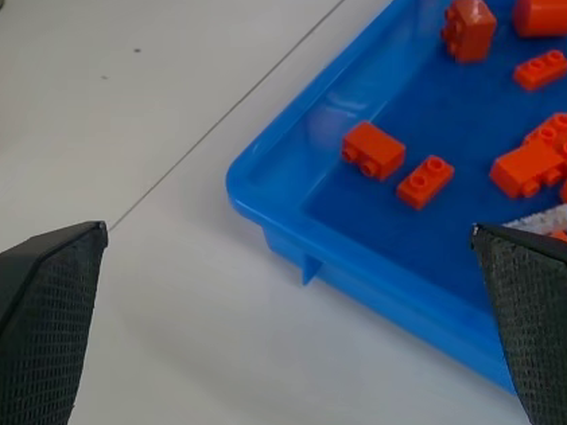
* **distance from camera to the spot at <550, 273> (m):** 0.08
* **3D dist the spot at <0, 174> to the spot at <317, 41> (m):** 0.23
* **distance to the spot at <294, 39> minus distance to the spot at <218, 390> (m):** 0.13
* **farther of the spot at <317, 41> and the spot at <212, 241>:** spot at <317, 41>
* **distance from the spot at <550, 273> to the spot at <212, 241> (m):** 0.21
